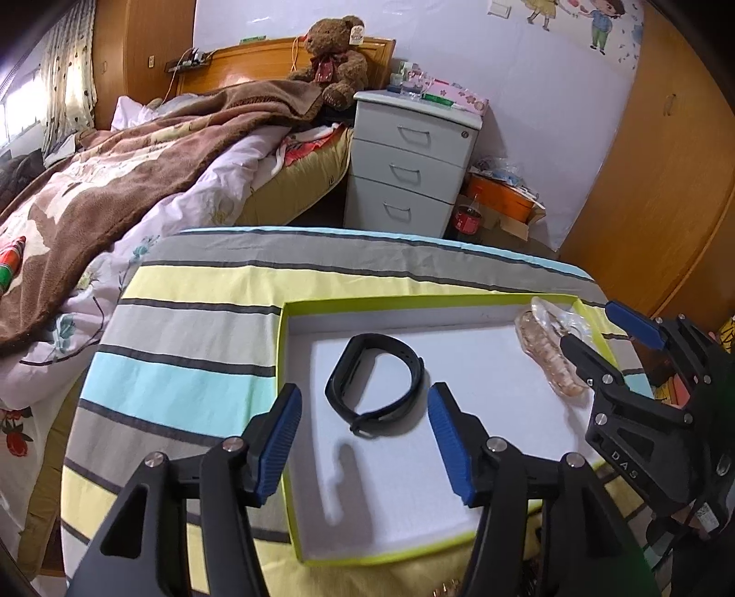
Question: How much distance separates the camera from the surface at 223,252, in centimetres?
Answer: 24.3

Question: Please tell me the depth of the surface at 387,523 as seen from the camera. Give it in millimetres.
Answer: 124

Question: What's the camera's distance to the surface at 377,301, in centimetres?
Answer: 18.7

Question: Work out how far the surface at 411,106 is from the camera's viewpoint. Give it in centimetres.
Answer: 66.6

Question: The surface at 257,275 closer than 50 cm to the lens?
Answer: Yes

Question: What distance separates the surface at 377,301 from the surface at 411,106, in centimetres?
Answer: 79.3

